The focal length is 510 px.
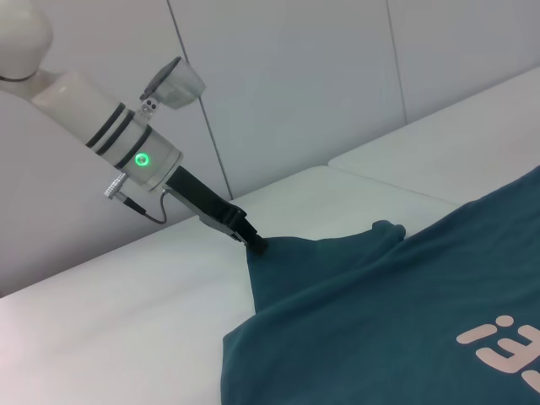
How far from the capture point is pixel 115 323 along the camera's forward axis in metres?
0.566

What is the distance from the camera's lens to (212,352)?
471 millimetres

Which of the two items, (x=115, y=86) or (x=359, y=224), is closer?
(x=359, y=224)

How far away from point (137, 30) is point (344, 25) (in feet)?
1.081

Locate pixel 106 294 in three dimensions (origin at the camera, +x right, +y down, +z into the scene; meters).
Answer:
(-0.209, 0.112, 0.635)

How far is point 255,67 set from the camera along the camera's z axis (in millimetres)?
791

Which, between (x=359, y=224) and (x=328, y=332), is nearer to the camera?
(x=328, y=332)

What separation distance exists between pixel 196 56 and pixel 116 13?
0.120 meters

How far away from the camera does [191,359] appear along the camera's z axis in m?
0.470

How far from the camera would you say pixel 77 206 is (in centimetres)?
75.4

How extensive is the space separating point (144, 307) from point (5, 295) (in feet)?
0.997

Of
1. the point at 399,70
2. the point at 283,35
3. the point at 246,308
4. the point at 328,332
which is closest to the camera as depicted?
the point at 328,332

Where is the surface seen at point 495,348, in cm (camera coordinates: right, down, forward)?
(16.1, 10.5, 37.8)

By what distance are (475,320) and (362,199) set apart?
0.976 feet

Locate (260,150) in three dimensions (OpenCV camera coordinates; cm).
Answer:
(-2.6, -8.8, 83.8)

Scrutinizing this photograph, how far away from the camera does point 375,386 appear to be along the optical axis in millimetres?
376

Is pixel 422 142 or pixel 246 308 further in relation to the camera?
pixel 422 142

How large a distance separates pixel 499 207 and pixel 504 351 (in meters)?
0.224

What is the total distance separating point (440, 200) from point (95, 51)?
0.491m

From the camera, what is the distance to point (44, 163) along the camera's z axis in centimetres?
71.9

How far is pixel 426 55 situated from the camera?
35.87 inches

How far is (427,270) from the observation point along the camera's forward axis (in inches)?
19.05

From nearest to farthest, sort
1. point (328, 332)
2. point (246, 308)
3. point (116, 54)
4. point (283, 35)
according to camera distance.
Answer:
point (328, 332)
point (246, 308)
point (116, 54)
point (283, 35)
